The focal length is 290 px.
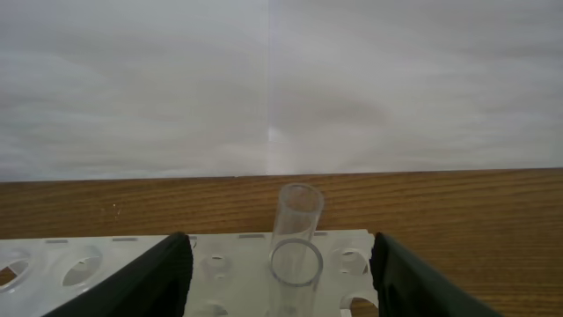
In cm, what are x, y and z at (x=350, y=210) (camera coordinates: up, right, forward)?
(-4.8, 7.0, 28.5)

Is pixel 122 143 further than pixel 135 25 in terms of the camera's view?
Yes

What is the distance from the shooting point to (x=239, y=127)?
286mm

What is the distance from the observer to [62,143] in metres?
0.289

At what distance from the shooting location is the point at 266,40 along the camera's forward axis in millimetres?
236

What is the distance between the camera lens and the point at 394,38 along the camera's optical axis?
24.0 centimetres

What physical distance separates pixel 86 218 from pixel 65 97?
114 millimetres

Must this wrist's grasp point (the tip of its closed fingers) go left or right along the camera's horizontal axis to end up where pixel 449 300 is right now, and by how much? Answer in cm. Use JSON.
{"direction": "right", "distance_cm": 3.4}

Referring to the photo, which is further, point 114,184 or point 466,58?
point 114,184

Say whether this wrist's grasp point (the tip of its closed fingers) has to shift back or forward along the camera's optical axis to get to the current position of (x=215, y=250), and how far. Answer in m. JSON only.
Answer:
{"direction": "forward", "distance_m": 0.043}

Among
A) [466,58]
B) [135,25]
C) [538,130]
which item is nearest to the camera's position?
[135,25]

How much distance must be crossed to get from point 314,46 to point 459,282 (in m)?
0.223

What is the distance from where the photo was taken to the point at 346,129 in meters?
0.295

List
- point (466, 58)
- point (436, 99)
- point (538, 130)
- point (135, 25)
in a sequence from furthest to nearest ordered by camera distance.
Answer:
point (538, 130) > point (436, 99) > point (466, 58) > point (135, 25)

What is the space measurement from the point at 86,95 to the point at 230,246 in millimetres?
214

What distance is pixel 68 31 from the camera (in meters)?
0.223

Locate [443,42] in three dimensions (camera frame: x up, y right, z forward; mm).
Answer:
(102, 140, 245)

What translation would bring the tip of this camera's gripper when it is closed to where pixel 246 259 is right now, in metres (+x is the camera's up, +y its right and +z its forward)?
(-0.017, -0.016, 0.039)

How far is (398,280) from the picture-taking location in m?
0.075

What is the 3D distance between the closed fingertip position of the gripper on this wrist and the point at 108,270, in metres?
0.090

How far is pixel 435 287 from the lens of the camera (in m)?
0.063

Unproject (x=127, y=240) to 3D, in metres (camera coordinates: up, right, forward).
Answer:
(-0.041, -0.078, 0.146)

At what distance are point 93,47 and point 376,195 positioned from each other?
11.42 inches

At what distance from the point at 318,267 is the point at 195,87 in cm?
19.4

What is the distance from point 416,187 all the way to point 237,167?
0.196m

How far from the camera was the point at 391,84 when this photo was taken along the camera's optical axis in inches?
10.49
